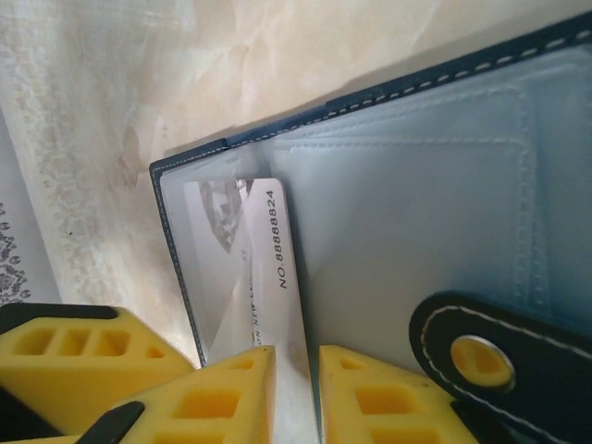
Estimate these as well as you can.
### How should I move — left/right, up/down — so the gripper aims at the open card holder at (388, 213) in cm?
right by 1.8; up by 4.3

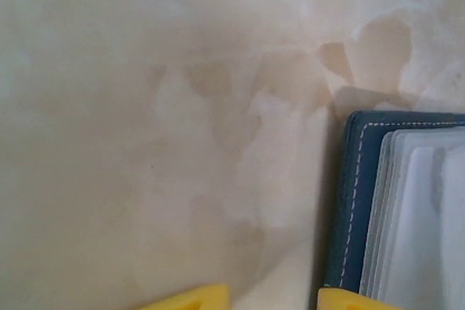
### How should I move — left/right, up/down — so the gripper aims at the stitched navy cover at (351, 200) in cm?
right by 1.9; up by 1.1

